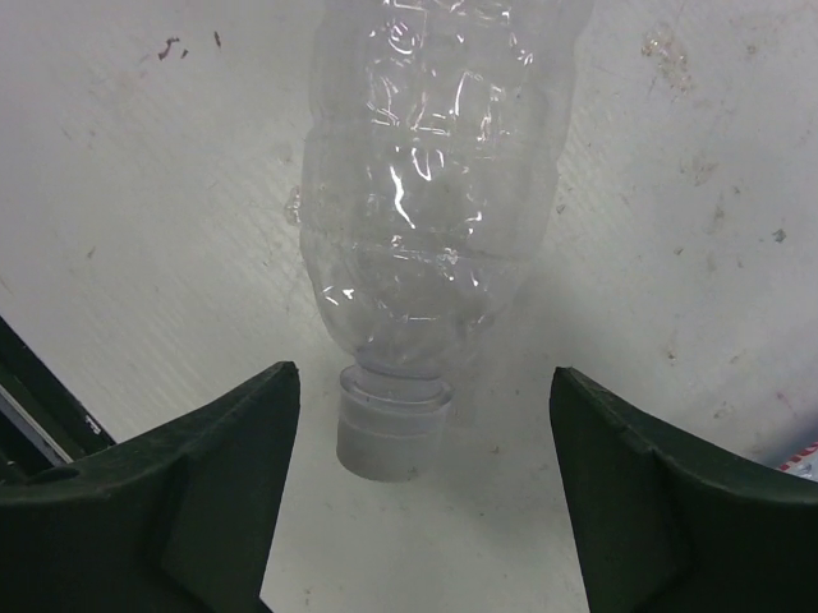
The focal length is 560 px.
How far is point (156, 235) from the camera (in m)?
0.183
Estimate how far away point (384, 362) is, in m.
0.149
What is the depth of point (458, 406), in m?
0.189
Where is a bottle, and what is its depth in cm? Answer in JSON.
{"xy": [444, 73], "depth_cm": 16.3}
